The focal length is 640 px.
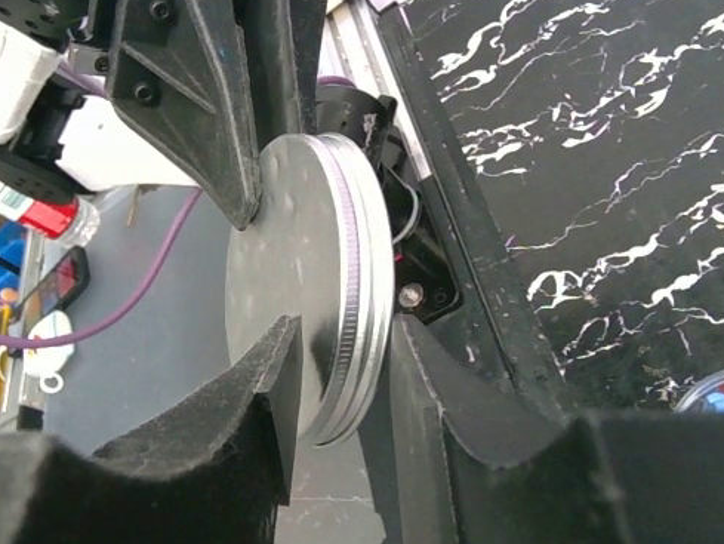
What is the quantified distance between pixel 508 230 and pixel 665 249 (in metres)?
0.11

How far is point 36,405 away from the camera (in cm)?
71.2

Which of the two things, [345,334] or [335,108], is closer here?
[345,334]

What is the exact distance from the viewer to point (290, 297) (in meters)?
0.16

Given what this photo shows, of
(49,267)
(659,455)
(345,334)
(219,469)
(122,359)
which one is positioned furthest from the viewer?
(49,267)

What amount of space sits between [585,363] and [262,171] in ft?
0.95

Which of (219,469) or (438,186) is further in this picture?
(438,186)

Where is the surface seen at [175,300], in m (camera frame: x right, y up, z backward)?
(-0.192, -0.028, -0.659)

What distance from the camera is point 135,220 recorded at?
770 mm

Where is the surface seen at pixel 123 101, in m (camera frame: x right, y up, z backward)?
(-0.082, 0.059, -0.216)

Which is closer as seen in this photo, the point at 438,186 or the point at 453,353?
the point at 453,353

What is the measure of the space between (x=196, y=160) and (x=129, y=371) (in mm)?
501

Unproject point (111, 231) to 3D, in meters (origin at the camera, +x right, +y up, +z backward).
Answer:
(-0.310, 0.050, -0.787)

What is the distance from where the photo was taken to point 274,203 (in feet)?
0.57

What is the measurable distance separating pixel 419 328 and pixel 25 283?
856 mm

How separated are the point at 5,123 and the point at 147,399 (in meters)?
0.29

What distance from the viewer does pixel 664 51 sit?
1.517 feet

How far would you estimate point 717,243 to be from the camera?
0.39m

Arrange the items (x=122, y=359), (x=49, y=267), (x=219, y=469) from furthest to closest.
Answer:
(x=49, y=267) > (x=122, y=359) > (x=219, y=469)

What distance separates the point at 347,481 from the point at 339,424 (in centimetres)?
32.6

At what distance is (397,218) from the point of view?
0.49 meters

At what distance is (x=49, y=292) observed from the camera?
77.9 centimetres

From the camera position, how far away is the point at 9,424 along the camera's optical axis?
0.69 m
